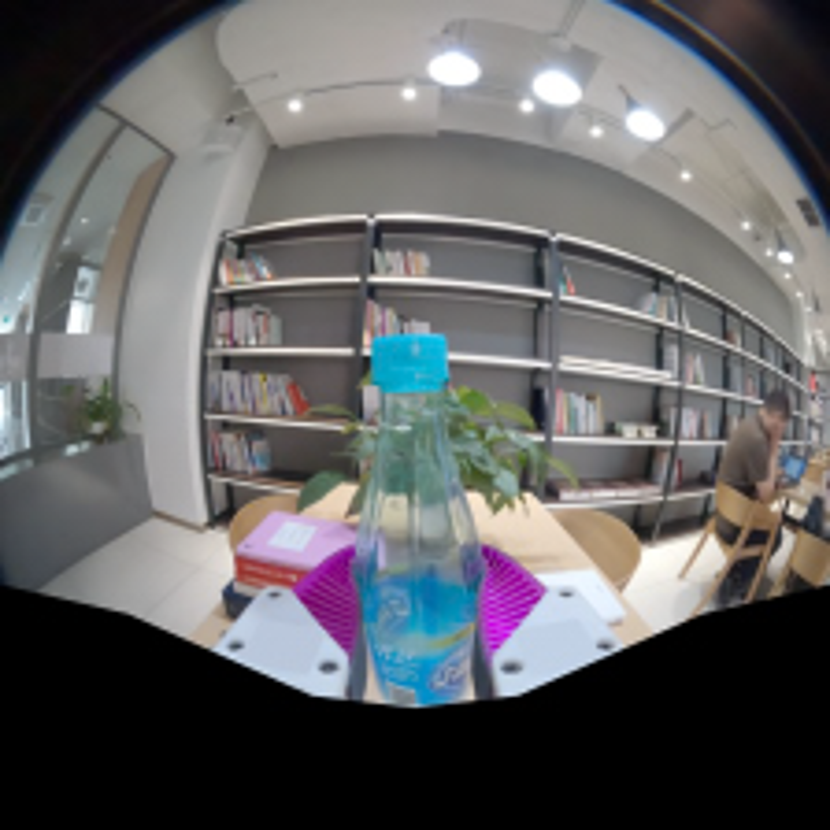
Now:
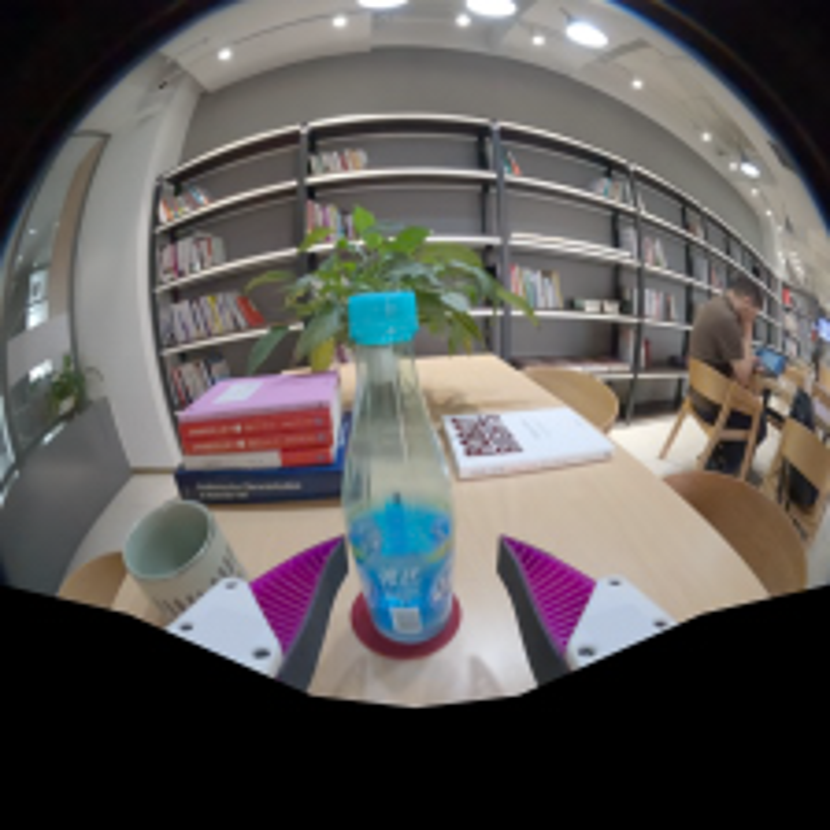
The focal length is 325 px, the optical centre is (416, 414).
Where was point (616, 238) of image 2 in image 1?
[660, 357]
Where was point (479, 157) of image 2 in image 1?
[536, 271]
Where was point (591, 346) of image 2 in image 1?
[626, 469]
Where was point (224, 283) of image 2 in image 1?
[276, 364]
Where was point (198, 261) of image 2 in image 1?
[253, 335]
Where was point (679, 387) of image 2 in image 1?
[707, 503]
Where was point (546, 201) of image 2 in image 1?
[596, 321]
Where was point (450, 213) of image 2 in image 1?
[503, 330]
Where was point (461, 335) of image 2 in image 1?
[507, 498]
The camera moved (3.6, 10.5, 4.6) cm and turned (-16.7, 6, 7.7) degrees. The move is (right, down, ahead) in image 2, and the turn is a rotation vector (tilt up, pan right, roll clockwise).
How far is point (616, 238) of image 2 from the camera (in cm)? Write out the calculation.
Same point in image 1: (660, 357)
Lens distortion: too large to triangulate
Depth ≈ 182.9 cm
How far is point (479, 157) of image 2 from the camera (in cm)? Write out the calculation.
Same point in image 1: (536, 271)
Lens distortion: too large to triangulate
Depth ≈ 156.8 cm
